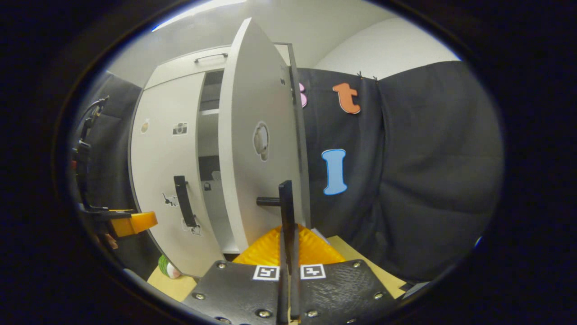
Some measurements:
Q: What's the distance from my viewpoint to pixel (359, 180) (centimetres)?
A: approx. 82.0 cm
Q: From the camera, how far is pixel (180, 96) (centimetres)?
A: approx. 27.4 cm
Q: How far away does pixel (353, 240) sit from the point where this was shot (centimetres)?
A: approx. 91.7 cm
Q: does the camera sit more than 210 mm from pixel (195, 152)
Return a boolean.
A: true
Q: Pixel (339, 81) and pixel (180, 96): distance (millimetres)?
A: approx. 958 mm
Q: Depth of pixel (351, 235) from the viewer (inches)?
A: approx. 35.6 in
